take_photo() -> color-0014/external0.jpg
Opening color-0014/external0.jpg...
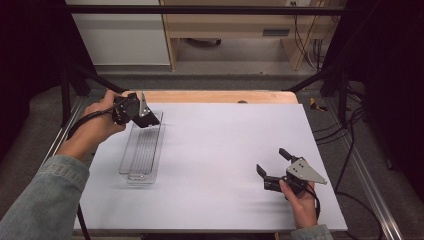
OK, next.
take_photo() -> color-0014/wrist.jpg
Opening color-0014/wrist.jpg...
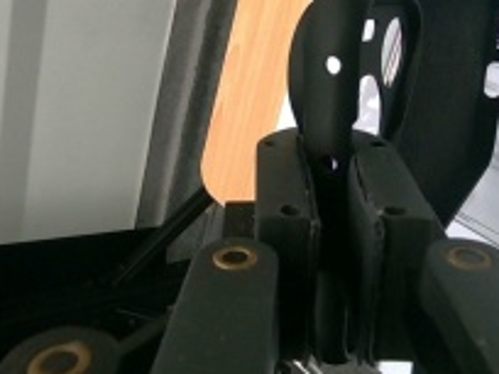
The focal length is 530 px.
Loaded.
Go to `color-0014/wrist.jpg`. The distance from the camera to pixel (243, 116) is 42 cm.
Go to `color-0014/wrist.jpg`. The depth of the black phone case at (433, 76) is 14 cm.
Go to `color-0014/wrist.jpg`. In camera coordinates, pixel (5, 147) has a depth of 132 cm.
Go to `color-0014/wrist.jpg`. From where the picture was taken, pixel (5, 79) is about 123 cm away.
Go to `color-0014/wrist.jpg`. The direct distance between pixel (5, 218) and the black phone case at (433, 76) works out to 145 cm.
